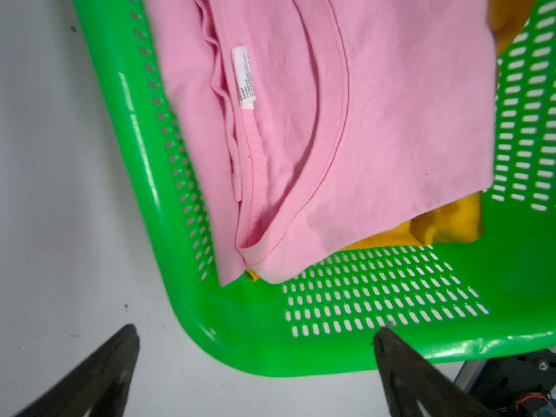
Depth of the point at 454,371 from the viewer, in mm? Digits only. 295
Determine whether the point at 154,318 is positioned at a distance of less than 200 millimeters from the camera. no
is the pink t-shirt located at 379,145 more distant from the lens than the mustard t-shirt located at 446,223 no
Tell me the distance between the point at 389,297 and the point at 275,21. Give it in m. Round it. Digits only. 0.19
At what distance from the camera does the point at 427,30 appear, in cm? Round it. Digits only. 15
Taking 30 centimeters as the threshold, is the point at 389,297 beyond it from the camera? no
